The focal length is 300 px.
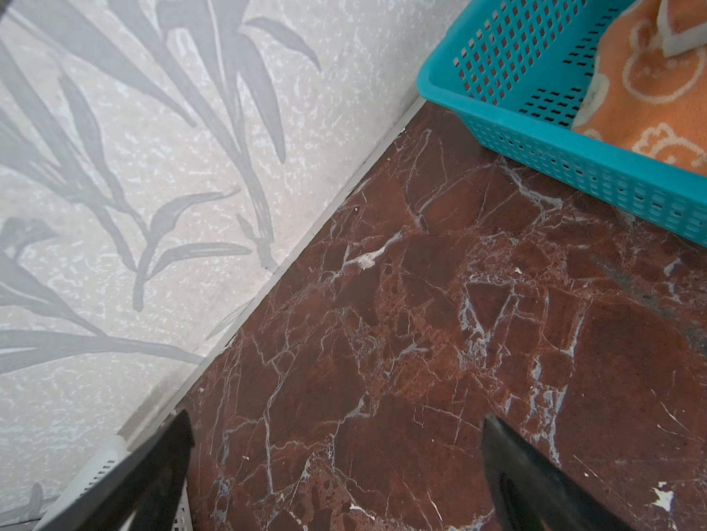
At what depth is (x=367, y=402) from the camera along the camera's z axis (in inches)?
12.58

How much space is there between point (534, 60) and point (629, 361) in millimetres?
300

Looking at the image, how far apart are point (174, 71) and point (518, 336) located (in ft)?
1.33

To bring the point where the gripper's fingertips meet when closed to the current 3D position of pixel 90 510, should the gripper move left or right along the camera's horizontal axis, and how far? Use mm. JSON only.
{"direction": "left", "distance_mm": 47}

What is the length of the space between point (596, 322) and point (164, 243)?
0.46 metres

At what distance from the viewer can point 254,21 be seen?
0.31m

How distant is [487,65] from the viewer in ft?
1.05

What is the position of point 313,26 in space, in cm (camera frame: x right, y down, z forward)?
(-4.7, -25.7, 34.0)

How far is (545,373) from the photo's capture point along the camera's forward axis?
254 millimetres

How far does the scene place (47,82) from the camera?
0.801 feet

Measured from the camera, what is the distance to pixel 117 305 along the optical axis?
38.0 centimetres

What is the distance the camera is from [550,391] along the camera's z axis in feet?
0.82

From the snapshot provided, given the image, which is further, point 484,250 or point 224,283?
point 224,283

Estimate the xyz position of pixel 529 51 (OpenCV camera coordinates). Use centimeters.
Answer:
(19.0, -21.7, 33.6)

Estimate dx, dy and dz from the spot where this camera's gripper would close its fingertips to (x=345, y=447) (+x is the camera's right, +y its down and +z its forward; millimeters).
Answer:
(-3, 128, 220)

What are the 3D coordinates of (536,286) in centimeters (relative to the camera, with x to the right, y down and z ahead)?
(16.4, 1.8, 27.9)

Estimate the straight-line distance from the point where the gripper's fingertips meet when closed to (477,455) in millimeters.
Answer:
219

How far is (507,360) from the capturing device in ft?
0.89

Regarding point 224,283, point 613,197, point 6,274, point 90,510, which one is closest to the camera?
point 90,510

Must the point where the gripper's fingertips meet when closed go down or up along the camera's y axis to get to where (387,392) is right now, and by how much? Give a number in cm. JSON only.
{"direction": "down", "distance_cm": 7.2}

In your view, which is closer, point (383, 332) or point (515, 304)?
point (515, 304)

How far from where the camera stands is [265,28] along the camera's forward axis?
1.034 feet

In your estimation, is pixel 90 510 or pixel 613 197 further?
pixel 613 197

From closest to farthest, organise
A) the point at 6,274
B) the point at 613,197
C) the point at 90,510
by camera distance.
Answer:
the point at 90,510
the point at 613,197
the point at 6,274

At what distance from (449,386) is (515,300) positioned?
96 millimetres

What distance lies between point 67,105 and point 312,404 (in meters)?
0.37

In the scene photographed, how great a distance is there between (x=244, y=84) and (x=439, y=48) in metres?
0.21
